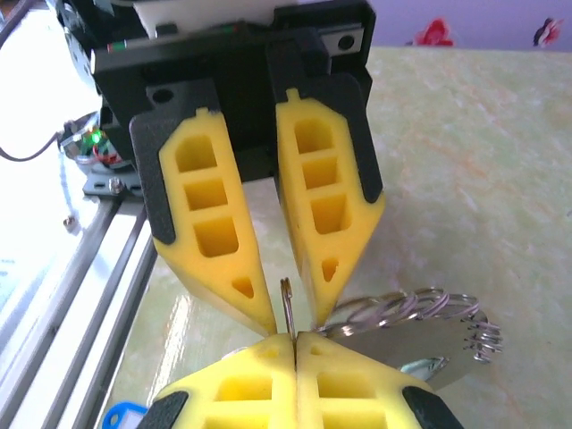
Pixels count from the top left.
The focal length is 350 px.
Point <520, 387> appears at a camera distance of 8.7 inches.
Point <414, 37> has a depth from the camera of 23.0 inches.
The distance between the lens and point <440, 226> is 11.9 inches.
